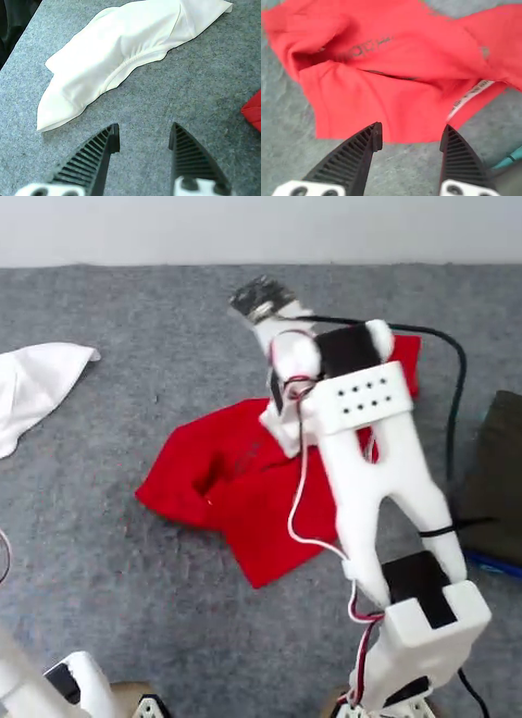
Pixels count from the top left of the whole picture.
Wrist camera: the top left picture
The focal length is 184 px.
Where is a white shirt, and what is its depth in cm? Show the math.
Pixel: (122, 49)
Endpoints: (98, 13), (135, 68)
Size in the image = √((135 − 98)² + (68 − 13)²) = 66 px
Actual size ≈ 11.7 cm
Distance = focal length × actual size / size in the image = 184 × 11.7 / 66 = 32.6 cm
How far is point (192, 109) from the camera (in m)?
0.294
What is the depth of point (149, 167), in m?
0.282
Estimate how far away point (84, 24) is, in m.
0.398
